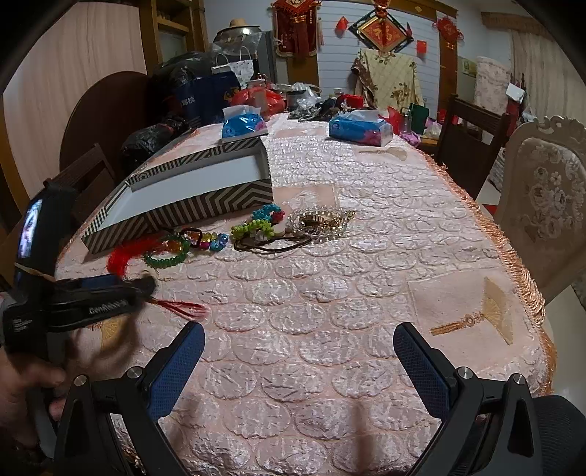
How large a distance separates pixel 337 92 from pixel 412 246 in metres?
0.946

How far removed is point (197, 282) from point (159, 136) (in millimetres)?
1072

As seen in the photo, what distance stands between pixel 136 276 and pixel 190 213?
10.9 centimetres

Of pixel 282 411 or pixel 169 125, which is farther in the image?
pixel 169 125

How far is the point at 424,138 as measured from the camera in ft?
5.140

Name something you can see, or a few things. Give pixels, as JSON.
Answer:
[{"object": "dark wooden chair", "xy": [473, 139]}, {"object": "cream upholstered chair", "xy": [549, 205]}, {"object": "gold chain", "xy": [322, 223]}]

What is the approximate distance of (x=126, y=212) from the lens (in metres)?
0.347

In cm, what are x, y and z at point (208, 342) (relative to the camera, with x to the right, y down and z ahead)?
(-6.9, 6.5, 16.2)

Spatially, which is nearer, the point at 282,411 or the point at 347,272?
the point at 282,411

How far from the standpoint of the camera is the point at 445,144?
29.99 inches

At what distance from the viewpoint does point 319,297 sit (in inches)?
7.25

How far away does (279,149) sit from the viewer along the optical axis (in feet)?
1.505

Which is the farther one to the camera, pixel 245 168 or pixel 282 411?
pixel 245 168

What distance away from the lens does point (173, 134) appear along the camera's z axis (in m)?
0.951

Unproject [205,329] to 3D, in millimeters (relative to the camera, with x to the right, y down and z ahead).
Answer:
(-74, 57, 172)

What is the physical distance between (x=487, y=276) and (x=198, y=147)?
2.436 ft

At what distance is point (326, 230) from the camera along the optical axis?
9.45 inches

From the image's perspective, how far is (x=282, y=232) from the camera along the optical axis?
9.59 inches
